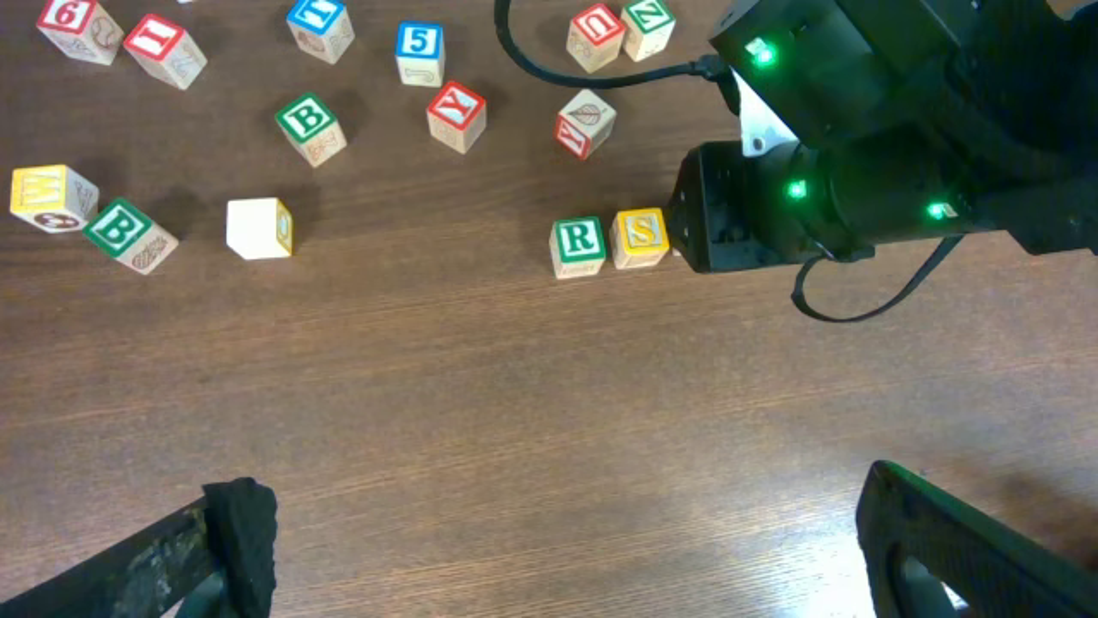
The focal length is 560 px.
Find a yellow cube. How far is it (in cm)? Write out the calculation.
Position in the image: (639, 237)
Opposite edges: (636, 210), (642, 266)
Span in the image = √((642 - 636)² + (266 - 210)²) = 56 px
True span ≈ 3.7 cm
Depth = focal length · true span / span in the image = 560 · 3.7 / 56 = 37.0 cm
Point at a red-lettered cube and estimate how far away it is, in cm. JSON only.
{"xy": [162, 48], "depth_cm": 36.8}
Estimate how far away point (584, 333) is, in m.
0.374
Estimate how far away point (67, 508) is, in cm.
31.8
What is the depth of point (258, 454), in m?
0.335
